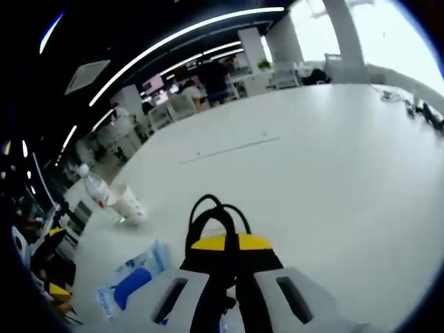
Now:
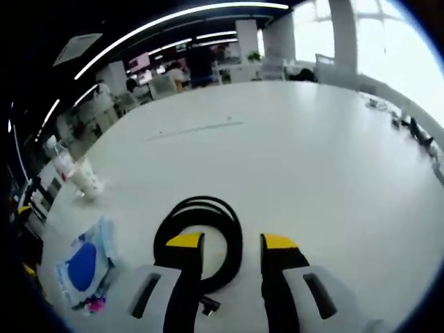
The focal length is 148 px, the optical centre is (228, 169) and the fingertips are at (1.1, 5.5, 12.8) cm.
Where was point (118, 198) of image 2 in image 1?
[167, 223]
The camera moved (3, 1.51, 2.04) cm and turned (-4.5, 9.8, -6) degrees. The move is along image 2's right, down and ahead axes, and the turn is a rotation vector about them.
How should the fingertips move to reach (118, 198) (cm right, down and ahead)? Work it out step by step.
Match in image 1: (167, 223)
Lens distortion: too large to triangulate
Depth ≈ 21.4 cm
Right of the camera ≈ -20.4 cm
Down from the camera ≈ 5.5 cm
From the fingertips = (right, down, depth) - fingertips = (-20.4, 5.5, 21.4) - (1.1, 5.5, 12.8) = (-21.5, 0.0, 8.6) cm
Is that point where the fingertips would close? no
